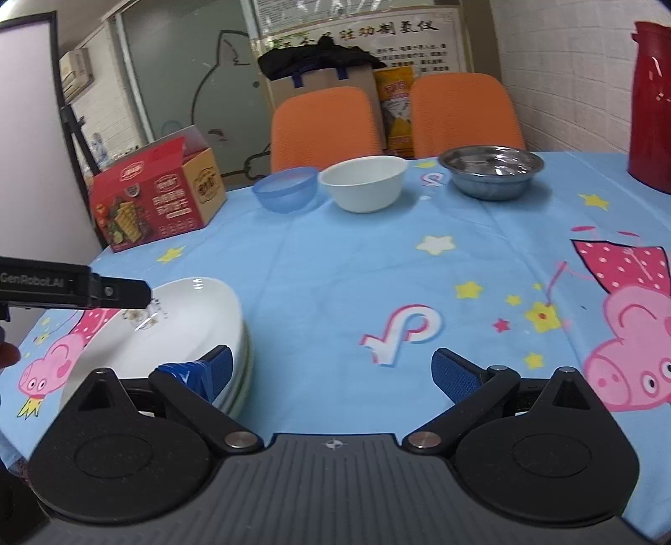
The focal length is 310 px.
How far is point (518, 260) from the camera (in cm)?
25.0
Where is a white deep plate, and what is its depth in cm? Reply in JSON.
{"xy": [192, 315], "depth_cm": 24.8}
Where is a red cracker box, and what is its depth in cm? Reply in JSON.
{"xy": [162, 192], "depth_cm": 43.4}
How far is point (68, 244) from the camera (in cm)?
58.1
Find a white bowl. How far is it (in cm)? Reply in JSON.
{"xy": [364, 184], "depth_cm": 34.2}
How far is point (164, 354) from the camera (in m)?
0.229
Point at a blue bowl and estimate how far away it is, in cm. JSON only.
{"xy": [285, 192], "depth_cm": 40.1}
